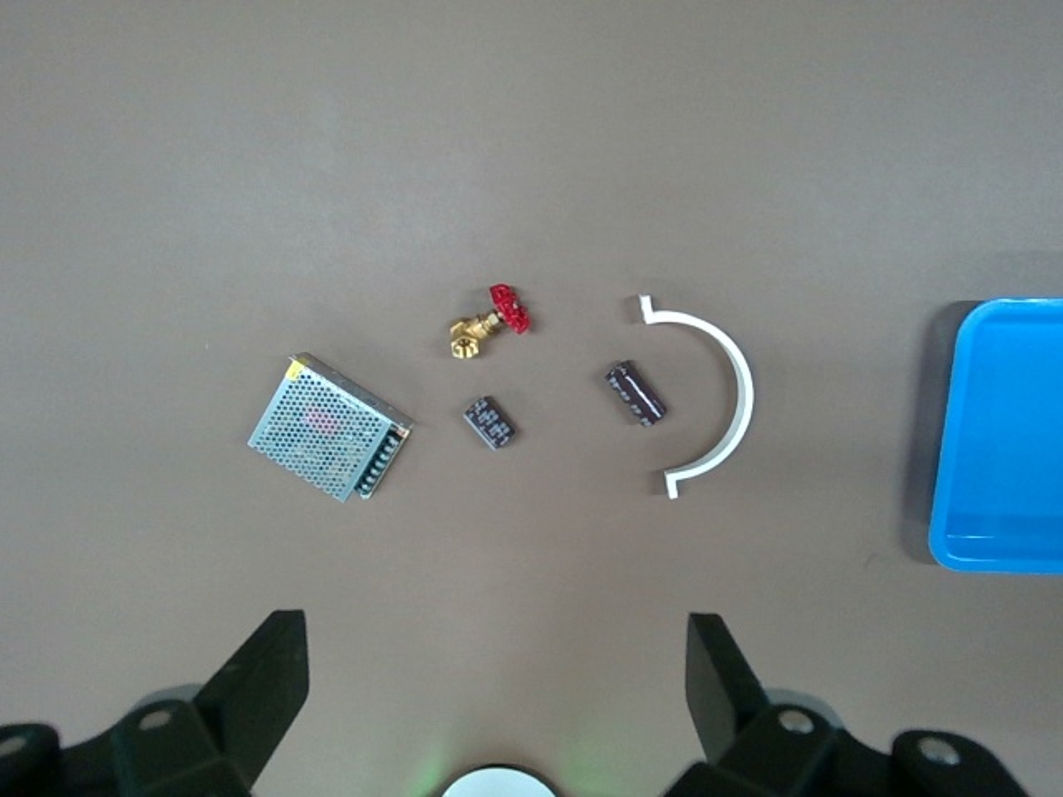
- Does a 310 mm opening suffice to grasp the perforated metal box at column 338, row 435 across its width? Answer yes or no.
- Yes.
